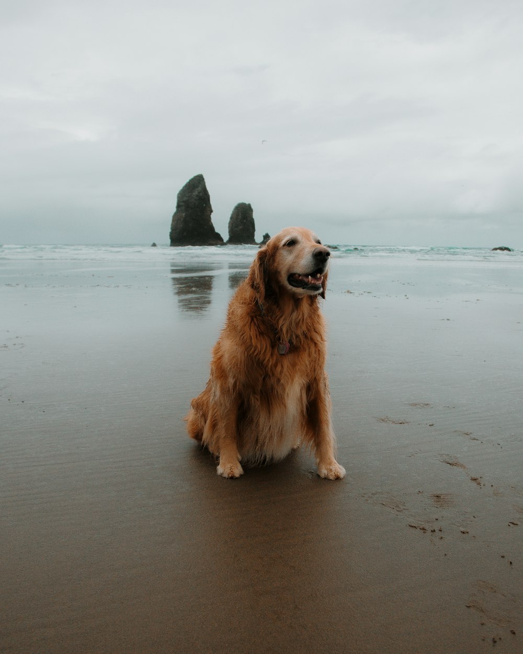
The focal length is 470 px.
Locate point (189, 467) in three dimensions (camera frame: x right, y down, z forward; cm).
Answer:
(-47, 92, 309)

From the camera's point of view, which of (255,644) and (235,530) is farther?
(235,530)

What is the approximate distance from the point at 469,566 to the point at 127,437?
2340 millimetres

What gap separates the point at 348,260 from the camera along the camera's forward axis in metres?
28.6

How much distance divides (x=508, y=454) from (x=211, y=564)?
2.14 metres

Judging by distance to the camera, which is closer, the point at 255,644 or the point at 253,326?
the point at 255,644

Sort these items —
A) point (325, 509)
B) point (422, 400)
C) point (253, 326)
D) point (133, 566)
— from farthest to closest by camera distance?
1. point (422, 400)
2. point (253, 326)
3. point (325, 509)
4. point (133, 566)

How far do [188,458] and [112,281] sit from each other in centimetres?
1204

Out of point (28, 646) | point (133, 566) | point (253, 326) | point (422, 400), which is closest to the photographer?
point (28, 646)

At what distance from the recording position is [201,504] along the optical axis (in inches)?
103

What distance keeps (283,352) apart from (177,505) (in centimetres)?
111

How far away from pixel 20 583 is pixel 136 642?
1.99 ft

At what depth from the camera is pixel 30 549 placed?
2148 millimetres

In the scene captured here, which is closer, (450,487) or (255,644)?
(255,644)

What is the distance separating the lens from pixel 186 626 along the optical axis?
1734 mm

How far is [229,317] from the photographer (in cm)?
327

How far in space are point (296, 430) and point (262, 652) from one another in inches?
66.0

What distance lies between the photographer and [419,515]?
2.46 meters

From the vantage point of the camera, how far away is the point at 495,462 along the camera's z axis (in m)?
3.02

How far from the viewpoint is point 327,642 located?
5.49 feet

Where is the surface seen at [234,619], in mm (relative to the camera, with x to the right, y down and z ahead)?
(-101, 1098, 1771)

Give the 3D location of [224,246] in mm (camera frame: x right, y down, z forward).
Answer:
(-4425, -9500, 55875)

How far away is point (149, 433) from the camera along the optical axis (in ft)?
11.5
